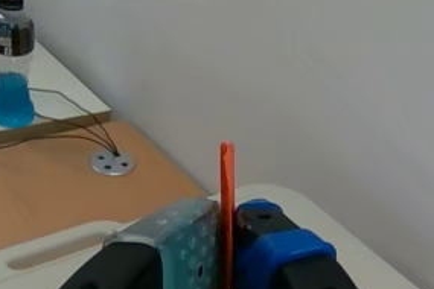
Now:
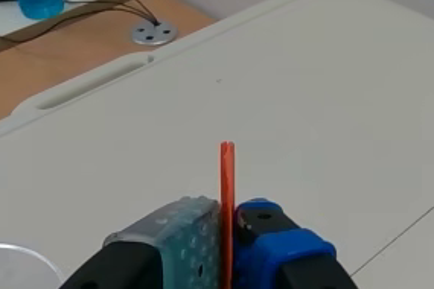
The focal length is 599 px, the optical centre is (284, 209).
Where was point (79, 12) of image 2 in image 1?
[47, 130]
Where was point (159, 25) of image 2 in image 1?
[118, 156]
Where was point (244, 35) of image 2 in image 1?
hidden
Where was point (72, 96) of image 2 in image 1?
[40, 256]
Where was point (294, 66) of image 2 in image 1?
hidden
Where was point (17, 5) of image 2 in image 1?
out of view
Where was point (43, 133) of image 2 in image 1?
out of view
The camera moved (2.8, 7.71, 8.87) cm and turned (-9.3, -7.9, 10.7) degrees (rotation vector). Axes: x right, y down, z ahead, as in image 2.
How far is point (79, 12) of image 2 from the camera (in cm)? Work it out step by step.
In image 1: (47, 130)
Lens distortion: small
Without the rotation = (47, 130) rotated by (9.3, 7.9, -10.7) degrees = (113, 72)
Shift in y = 72 − 12 = 60 px
Pixels from centre = 72 − 209 = -137 px
Depth = (focal length × move down − pixels from centre × move ahead) ÷ shift = (599 × 7.71 − (-137) × 8.87) ÷ 60 = (4618.29 − (-1215.19)) ÷ 60 = 5833.48 ÷ 60 = 97.2 cm
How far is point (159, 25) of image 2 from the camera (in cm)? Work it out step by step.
In image 1: (118, 156)
Lens distortion: small
Without the rotation = (118, 156) rotated by (9.3, 7.9, -10.7) degrees = (185, 84)
Shift in y = 84 − 25 = 59 px
Pixels from centre = 84 − 209 = -125 px
Depth = (focal length × move down − pixels from centre × move ahead) ÷ shift = (599 × 7.71 − (-125) × 8.87) ÷ 59 = (4618.29 − (-1108.75)) ÷ 59 = 5727.04 ÷ 59 = 97.1 cm
